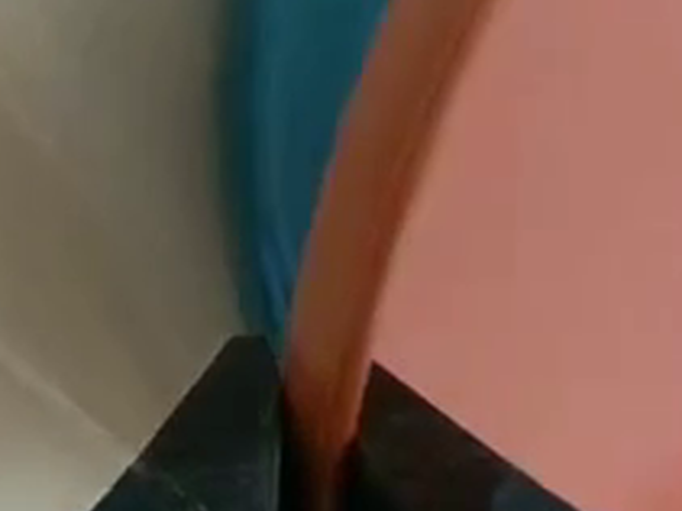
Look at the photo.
Checking: how far is pixel (644,160) from my camera right now (centimetres)? Just the number.

14.4

What's the camera's distance to pixel (635,150) (centimetres)? Just the number.

14.1

Tell which is farther away: pixel (664,477) or pixel (321,392).

pixel (664,477)

Figure out whether pixel (399,483) or pixel (266,8) is nearer the camera.

pixel (399,483)

What's the camera's distance to pixel (357,425) (centimetres)? Just the number.

8.8

Kindly provide the distance between pixel (635,150) and pixel (266,8). (in centimetres) Just the number.

7.7

